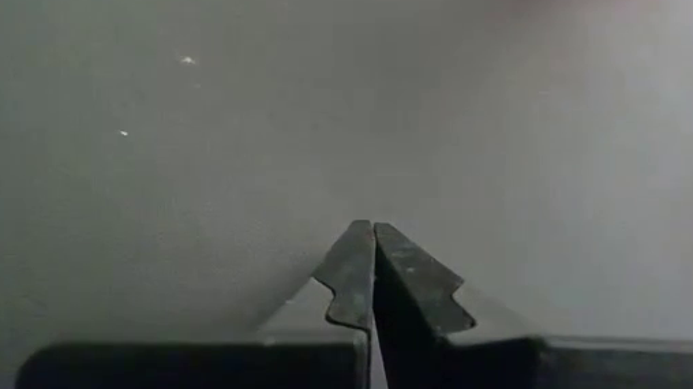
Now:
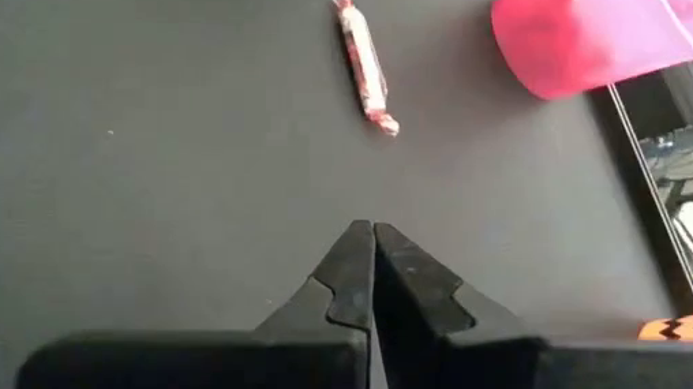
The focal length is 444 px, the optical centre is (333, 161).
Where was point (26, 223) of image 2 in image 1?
[283, 4]
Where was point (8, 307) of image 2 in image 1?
[294, 72]
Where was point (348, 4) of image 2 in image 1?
out of view
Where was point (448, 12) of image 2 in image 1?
out of view
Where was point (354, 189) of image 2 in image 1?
out of view
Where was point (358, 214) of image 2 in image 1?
[562, 2]
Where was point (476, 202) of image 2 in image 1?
out of view
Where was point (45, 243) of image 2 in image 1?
[304, 21]
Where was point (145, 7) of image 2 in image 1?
out of view
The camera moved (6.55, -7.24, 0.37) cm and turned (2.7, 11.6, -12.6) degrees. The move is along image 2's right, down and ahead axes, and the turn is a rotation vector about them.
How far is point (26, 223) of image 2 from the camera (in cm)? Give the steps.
Same point in image 1: (283, 4)
Lens distortion: small
Without the rotation = (283, 4) rotated by (-2.7, -11.6, 12.6) degrees = (226, 5)
Shift in y = 5 - 223 = -218 px
Pixels from centre = 5 - 161 = -156 px
Depth = (focal length * move down - pixels from centre * move ahead) / shift = (444 * (-7.24) - (-156) * 0.37) / (-218) = (-3214.56 - (-57.72)) / (-218) = -3156.84 / (-218) = 14.5 cm
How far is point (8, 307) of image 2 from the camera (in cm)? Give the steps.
Same point in image 1: (294, 72)
Lens distortion: small
Without the rotation = (294, 72) rotated by (-2.7, -11.6, 12.6) degrees = (221, 74)
Shift in y = 74 - 307 = -233 px
Pixels from centre = 74 - 161 = -87 px
Depth = (focal length * move down - pixels from centre * move ahead) / shift = (444 * (-7.24) - (-87) * 0.37) / (-233) = (-3214.56 - (-32.19)) / (-233) = -3182.37 / (-233) = 13.7 cm
